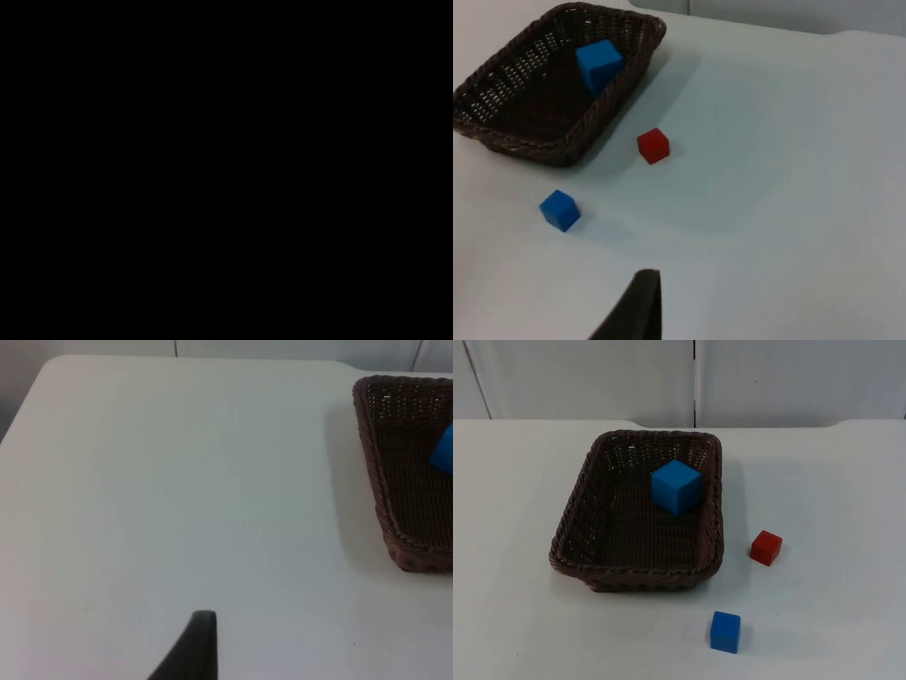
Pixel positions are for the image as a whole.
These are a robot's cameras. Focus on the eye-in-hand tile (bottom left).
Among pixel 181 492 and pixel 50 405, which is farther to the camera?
pixel 50 405

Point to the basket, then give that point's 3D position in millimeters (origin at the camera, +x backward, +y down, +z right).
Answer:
(400, 482), at (-543, -34, 212)

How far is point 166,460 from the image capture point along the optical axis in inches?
22.83

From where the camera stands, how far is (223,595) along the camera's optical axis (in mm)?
447

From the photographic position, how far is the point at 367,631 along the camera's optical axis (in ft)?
1.391

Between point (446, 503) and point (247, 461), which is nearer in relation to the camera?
point (446, 503)

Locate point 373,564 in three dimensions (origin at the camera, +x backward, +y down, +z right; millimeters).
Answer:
(-475, 59, 158)

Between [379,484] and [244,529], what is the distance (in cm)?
15.3

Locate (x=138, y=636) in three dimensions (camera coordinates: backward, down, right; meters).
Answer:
(-0.417, 0.119, -0.083)

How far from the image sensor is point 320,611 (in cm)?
43.7

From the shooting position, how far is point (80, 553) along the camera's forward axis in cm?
47.9

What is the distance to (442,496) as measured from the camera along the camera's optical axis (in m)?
0.528

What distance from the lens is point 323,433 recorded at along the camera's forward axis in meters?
0.621

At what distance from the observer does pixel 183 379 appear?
702 mm

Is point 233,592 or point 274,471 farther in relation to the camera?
point 274,471

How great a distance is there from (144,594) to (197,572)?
5.8 centimetres

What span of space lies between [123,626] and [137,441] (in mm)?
271

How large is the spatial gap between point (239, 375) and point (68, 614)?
45.9 centimetres
